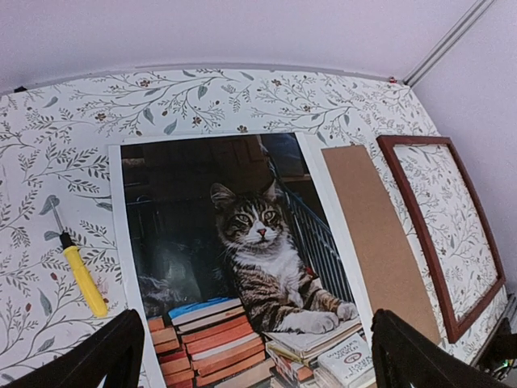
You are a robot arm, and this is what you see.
Relative to the gripper, the screwdriver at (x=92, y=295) is on the left.
Looking through the camera, the plain brown backing board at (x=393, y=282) is about 384 millimeters away.
The arm's lateral step to align the jaws with the cat at (x=283, y=299) is 32 millimeters to the right.
